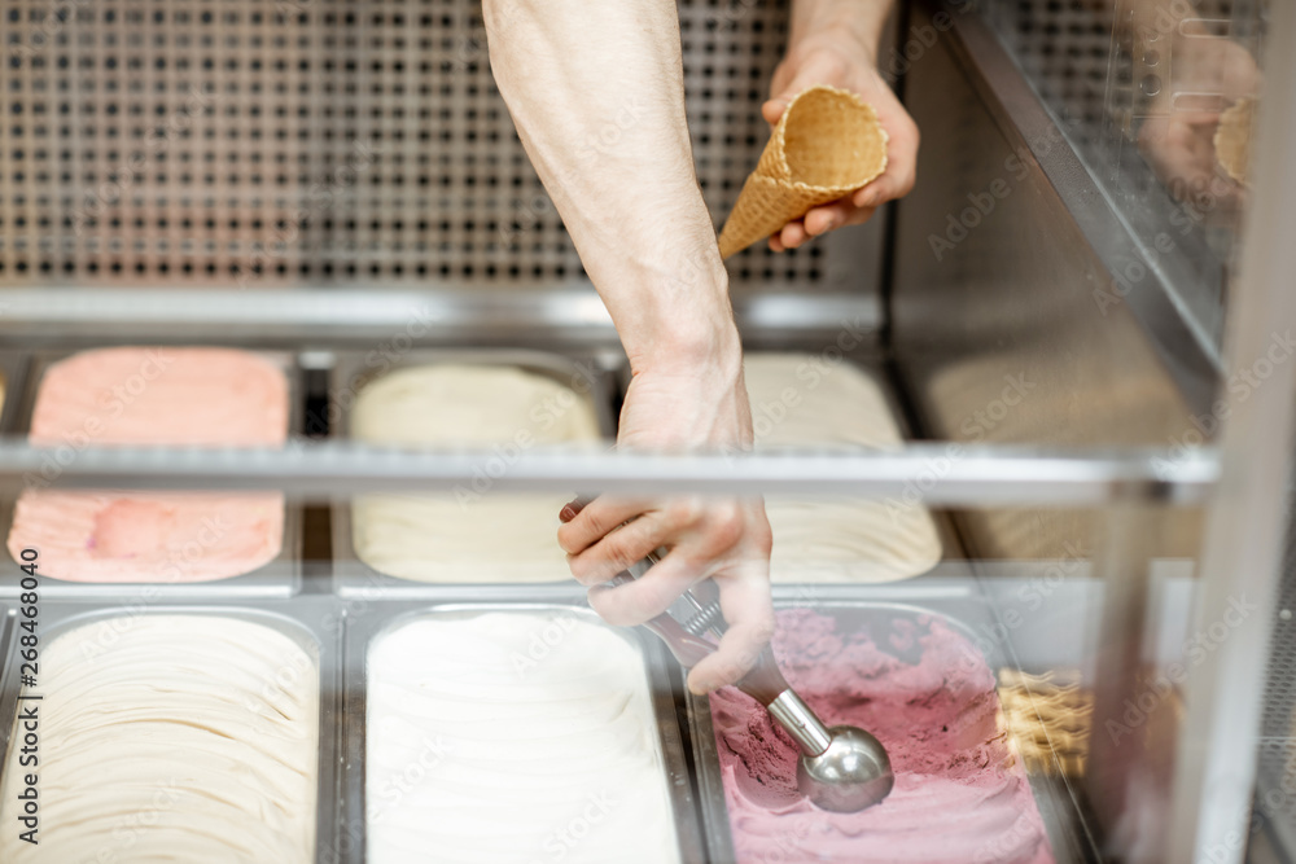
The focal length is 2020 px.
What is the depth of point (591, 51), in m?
1.105
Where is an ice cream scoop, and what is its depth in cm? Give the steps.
Pixel: (823, 746)
Edge pixels: (567, 505), (878, 801)
Apparent size = √((878 − 567)² + (801 − 505)²) = 429 px
True size ≈ 23.5 cm
Distance from the camera = focal length × true size ÷ apparent size = 2020 × 23.5 ÷ 429 = 110.7 cm
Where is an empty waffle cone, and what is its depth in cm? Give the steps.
Pixel: (808, 163)
Edge pixels: (721, 248), (871, 105)
Apparent size = √((871 − 721)² + (248 − 105)²) = 207 px
True size ≈ 12.7 cm
Distance from the camera = focal length × true size ÷ apparent size = 2020 × 12.7 ÷ 207 = 123.9 cm
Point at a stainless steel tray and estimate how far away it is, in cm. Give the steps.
Pixel: (896, 412)
Edge pixels: (751, 340), (971, 573)
Apparent size = √((971 − 751)² + (573 − 340)²) = 320 px
True size ≈ 23.1 cm
Distance from the camera = focal length × true size ÷ apparent size = 2020 × 23.1 ÷ 320 = 145.8 cm
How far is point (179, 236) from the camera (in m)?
1.417
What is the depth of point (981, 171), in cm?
131.5
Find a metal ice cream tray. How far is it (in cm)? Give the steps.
Pixel: (341, 426)
Edge pixels: (333, 561), (559, 354)
Apparent size = √((559 − 333)² + (561 − 354)²) = 306 px
True size ≈ 21.7 cm
Distance from the camera = focal length × true size ÷ apparent size = 2020 × 21.7 ÷ 306 = 143.2 cm
